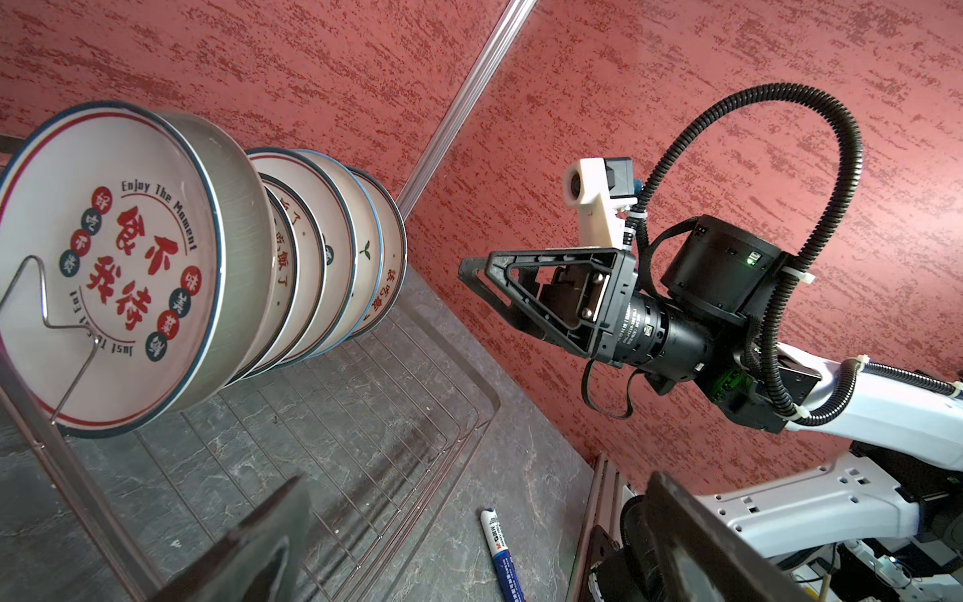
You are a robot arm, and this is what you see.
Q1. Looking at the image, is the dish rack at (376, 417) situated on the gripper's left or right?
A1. It's left for the dish rack at (376, 417).

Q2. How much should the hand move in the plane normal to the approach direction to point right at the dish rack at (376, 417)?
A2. You'd move 122 millimetres left and 224 millimetres down.

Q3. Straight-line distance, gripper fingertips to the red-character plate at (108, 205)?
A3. It measures 315 millimetres.

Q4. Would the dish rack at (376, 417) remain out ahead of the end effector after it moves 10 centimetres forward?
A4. yes

